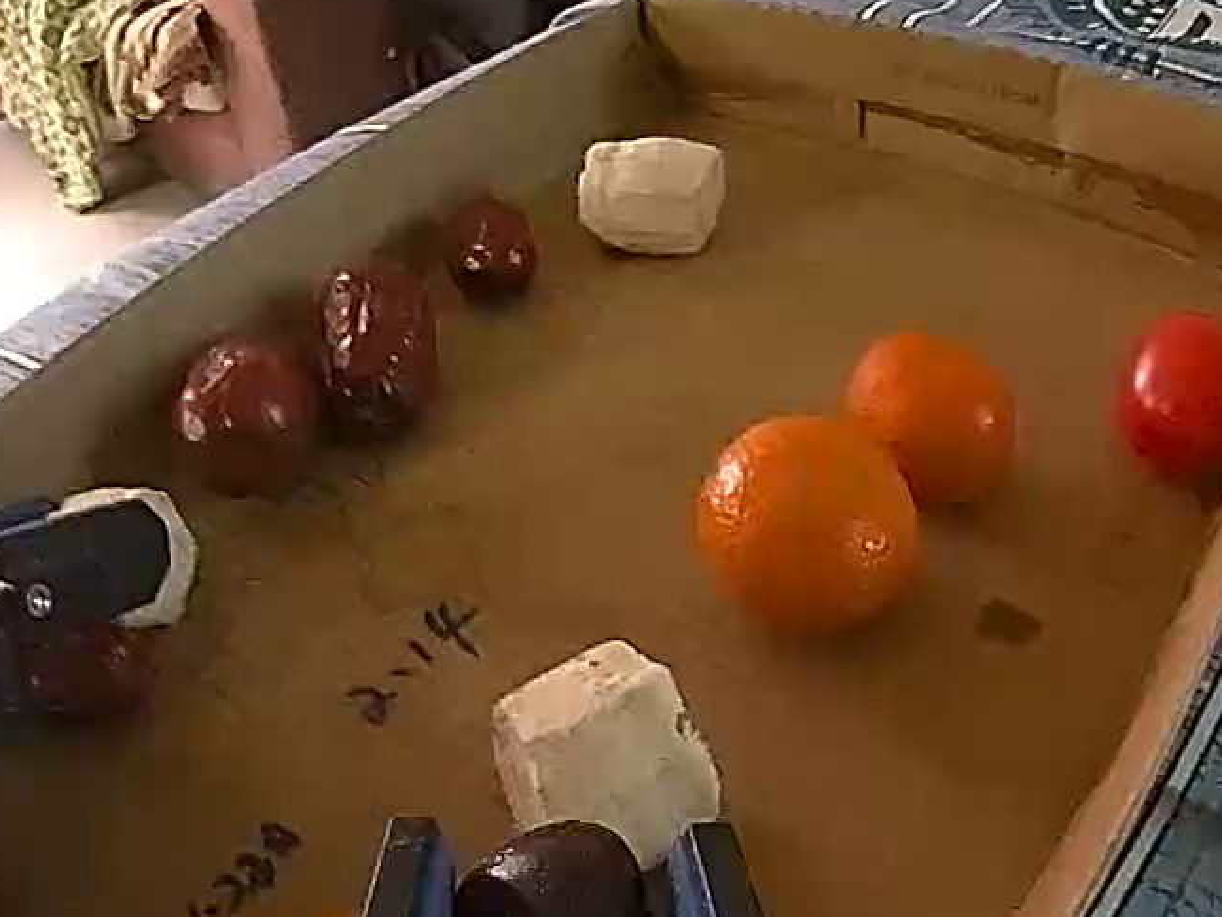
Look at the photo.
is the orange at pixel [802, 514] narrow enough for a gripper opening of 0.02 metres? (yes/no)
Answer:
no
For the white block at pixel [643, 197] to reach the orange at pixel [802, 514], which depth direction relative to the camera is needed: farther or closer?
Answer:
closer
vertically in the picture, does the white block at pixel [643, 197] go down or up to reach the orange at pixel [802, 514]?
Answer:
down
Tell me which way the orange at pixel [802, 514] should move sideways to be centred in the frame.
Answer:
left
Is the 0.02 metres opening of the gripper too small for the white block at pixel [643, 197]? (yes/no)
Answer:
yes
